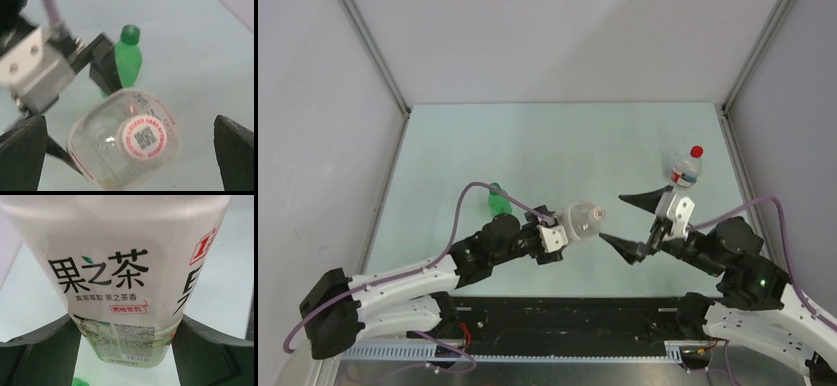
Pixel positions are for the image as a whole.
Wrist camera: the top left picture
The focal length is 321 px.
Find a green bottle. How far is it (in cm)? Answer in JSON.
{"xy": [127, 68], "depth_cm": 53.4}
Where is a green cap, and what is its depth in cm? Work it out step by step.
Pixel: (130, 34)
Endpoints: (130, 24), (130, 45)
Apparent span = 45 - 24 = 21 px
Real span: about 3.2 cm
Depth = focal length * real span / apparent span = 321 * 3.2 / 21 = 48.9 cm
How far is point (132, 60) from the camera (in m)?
0.53
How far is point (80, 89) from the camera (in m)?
0.61
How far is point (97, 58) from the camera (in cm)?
29.3
